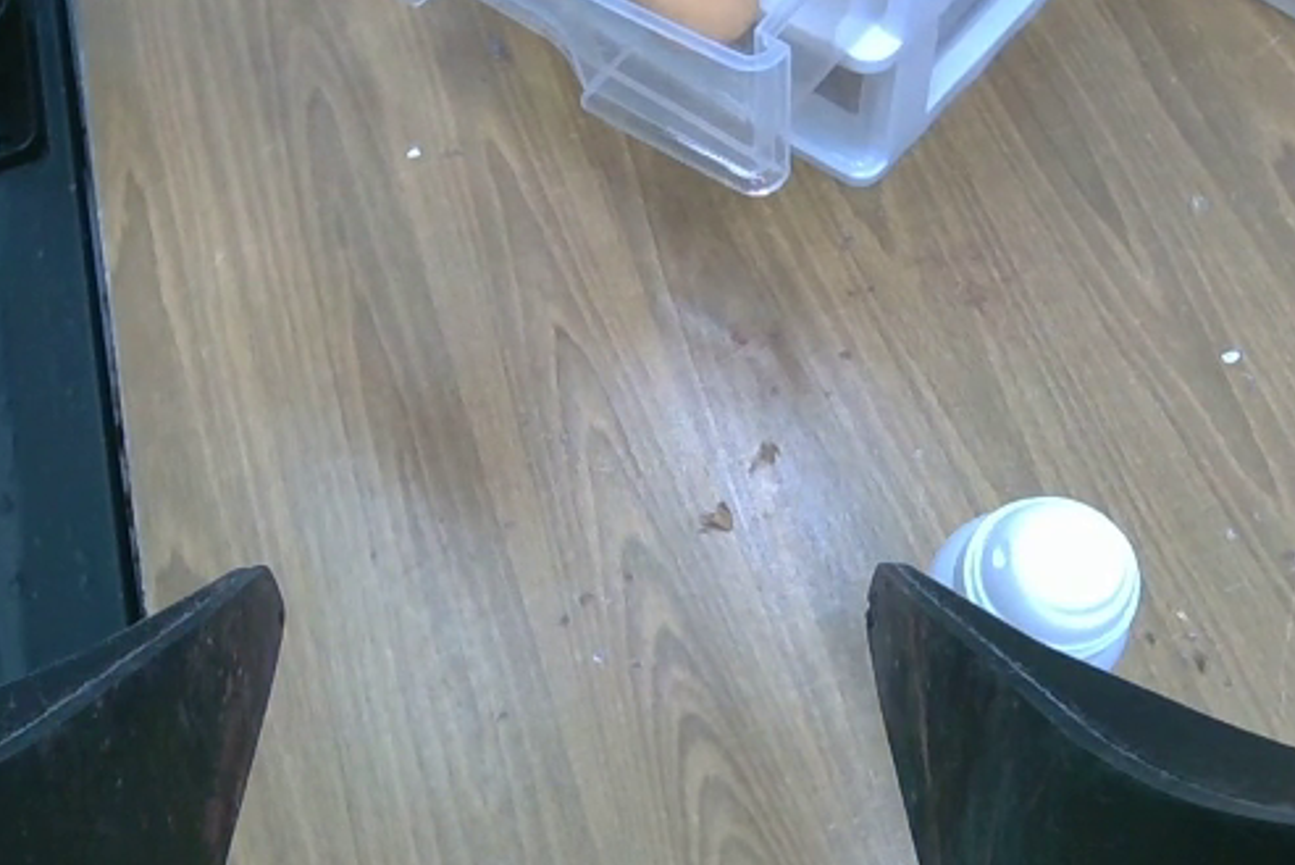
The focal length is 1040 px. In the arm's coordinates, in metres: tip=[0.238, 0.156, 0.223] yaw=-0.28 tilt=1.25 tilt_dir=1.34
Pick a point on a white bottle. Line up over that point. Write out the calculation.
White bottle: pixel (1044, 566)
Where the gripper would land: (685, 746)
Error right in the picture ≈ 0.081 m
Error up in the picture ≈ 0.015 m
Picture right, in the arm's axes = (cos(yaw), sin(yaw)) = (cos(-0.28), sin(-0.28)) = (0.961, -0.276)
Picture up, in the arm's axes = (-sin(yaw), cos(yaw)) = (0.276, 0.961)
Move = error right × picture right + error up × picture up = 0.081 × (0.961, -0.276) + 0.015 × (0.276, 0.961) = (0.082, -0.008) m
New position = tip + move = (0.238, 0.156) + (0.082, -0.008) = (0.320, 0.148) m
Length of the move = √(0.082² + (-0.008)²) = 0.082 m
Lined up before the move (within 0.02 m)? 0.082 ≥ 0.02, so no
